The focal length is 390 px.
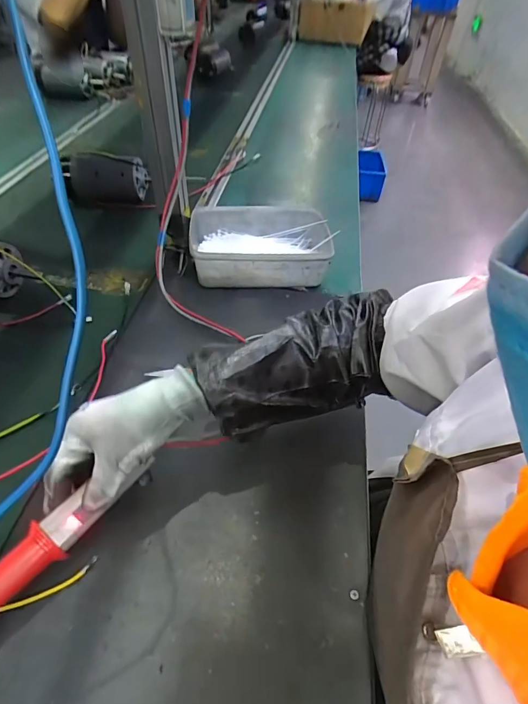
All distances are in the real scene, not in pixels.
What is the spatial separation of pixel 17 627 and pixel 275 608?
0.21 meters

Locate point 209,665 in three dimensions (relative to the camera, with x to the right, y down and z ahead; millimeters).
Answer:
(-43, 253, 311)

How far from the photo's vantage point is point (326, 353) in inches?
13.97

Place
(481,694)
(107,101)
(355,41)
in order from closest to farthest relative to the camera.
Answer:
(481,694) < (107,101) < (355,41)

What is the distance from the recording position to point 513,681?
15.0cm

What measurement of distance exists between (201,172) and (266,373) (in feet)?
3.11

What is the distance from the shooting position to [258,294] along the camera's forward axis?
24.46 inches

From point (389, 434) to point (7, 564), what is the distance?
66.0cm

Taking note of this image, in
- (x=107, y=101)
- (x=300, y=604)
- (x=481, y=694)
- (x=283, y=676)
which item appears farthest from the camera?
(x=107, y=101)

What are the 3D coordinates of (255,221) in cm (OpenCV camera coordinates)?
(-1.4, -23.3, 69.7)

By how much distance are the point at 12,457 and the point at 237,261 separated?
0.38 m

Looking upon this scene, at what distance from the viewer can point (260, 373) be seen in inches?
13.71

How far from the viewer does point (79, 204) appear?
789 mm

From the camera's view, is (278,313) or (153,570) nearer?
(153,570)

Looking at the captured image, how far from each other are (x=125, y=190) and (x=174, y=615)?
74.9 centimetres

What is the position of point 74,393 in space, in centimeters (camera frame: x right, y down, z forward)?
(-23.1, 5.1, 47.6)

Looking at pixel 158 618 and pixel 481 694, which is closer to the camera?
pixel 481 694

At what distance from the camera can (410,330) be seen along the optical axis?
0.31 meters

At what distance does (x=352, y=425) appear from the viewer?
448mm

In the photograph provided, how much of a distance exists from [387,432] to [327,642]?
0.51 meters

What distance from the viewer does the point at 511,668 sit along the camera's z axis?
0.15 m

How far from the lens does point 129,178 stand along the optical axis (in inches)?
30.76

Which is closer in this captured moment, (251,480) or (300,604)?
(300,604)
